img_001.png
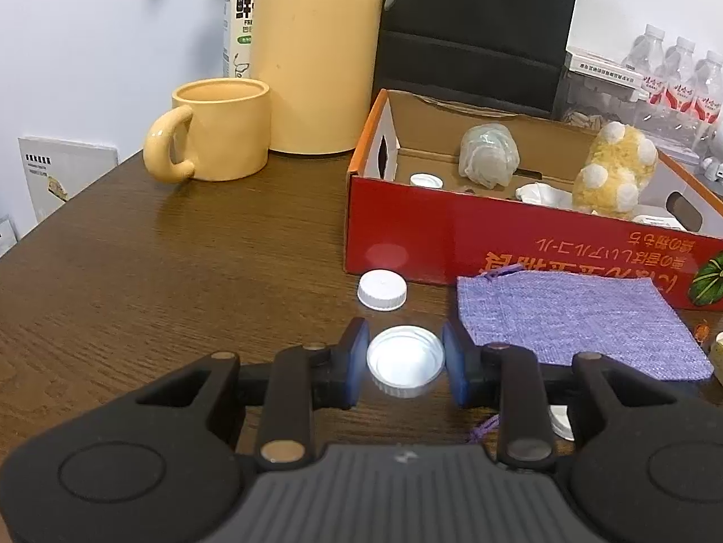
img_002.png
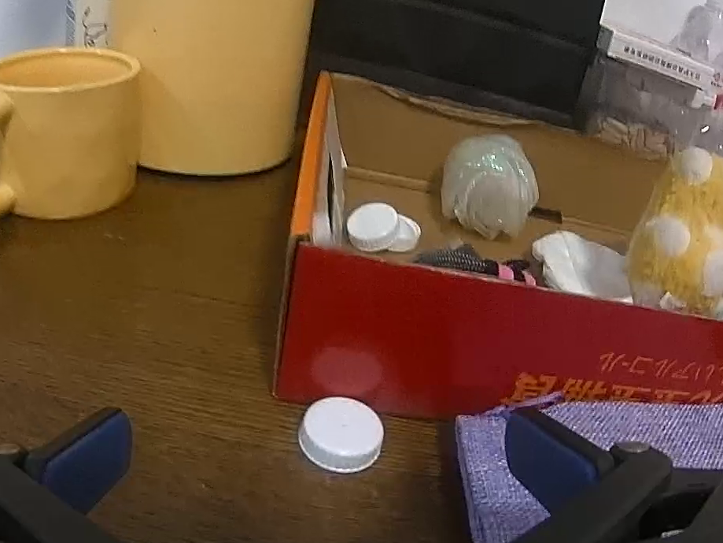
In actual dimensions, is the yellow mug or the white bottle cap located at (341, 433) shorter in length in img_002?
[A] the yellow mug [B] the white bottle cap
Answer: B
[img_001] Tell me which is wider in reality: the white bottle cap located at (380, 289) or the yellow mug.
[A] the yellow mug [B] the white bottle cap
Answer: A
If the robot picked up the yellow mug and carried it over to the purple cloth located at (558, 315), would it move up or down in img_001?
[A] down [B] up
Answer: A
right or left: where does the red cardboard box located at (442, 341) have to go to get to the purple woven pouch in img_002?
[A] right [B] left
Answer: A
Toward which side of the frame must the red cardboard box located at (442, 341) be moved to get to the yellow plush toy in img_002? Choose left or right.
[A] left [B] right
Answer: B
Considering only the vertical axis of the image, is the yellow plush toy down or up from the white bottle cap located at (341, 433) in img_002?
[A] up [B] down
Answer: A
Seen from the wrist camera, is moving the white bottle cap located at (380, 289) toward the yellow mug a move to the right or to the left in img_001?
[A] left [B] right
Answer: A
